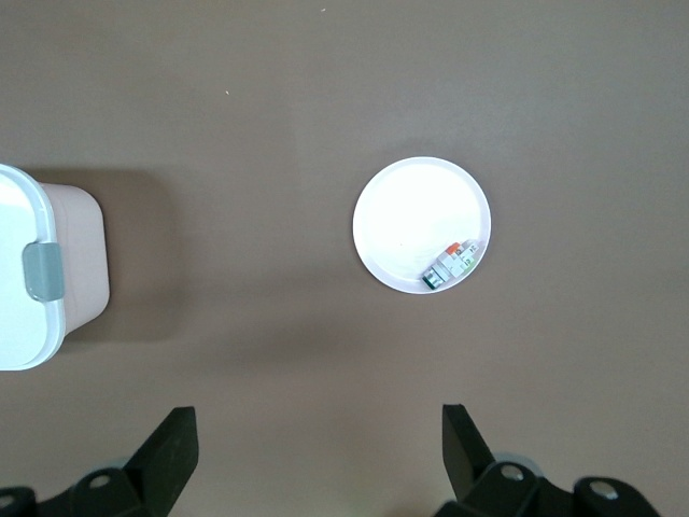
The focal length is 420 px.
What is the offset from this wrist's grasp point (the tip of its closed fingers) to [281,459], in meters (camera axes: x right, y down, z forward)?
(-0.092, 0.251, 0.484)

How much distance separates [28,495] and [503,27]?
625mm

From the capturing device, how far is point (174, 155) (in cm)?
58.4

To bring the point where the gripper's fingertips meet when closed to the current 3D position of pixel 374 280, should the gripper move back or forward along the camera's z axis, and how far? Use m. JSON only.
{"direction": "forward", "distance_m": 0.430}

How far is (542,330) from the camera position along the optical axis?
23.21 inches

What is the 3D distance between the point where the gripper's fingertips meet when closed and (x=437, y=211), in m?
0.444

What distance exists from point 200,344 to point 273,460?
21.6cm

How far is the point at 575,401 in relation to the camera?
1.977 ft

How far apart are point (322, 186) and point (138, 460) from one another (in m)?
0.490

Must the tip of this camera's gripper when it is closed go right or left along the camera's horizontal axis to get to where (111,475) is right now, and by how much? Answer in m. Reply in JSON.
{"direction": "left", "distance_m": 0.050}

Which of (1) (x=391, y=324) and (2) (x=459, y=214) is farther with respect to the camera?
(1) (x=391, y=324)

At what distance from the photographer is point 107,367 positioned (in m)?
0.642

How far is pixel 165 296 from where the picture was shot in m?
0.618

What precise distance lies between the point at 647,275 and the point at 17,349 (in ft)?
2.636

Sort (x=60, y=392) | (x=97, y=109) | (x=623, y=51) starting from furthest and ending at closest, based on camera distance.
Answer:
(x=60, y=392)
(x=97, y=109)
(x=623, y=51)

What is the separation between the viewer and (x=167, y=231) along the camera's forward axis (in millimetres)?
602

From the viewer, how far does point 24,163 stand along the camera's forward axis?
0.598 metres

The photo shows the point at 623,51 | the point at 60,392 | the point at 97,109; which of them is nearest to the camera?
the point at 623,51

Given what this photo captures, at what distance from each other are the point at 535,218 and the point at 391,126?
0.762 feet

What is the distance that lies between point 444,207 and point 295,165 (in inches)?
8.33

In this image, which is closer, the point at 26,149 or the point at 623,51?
the point at 623,51

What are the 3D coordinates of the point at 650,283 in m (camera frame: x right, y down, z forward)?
(0.419, 0.032, 0.569)

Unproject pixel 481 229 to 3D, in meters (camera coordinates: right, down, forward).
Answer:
(0.182, -0.041, 0.565)

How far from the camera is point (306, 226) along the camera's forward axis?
1.929ft

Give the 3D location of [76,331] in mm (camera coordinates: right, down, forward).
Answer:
(-416, 109, 635)

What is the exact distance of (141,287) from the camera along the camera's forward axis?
61.8cm
